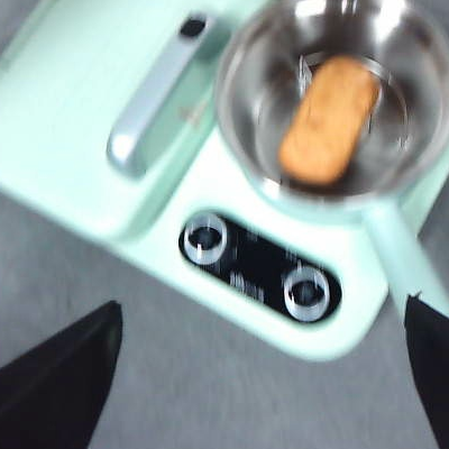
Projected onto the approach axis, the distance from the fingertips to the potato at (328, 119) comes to 8.3 in.
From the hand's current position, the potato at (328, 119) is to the right.
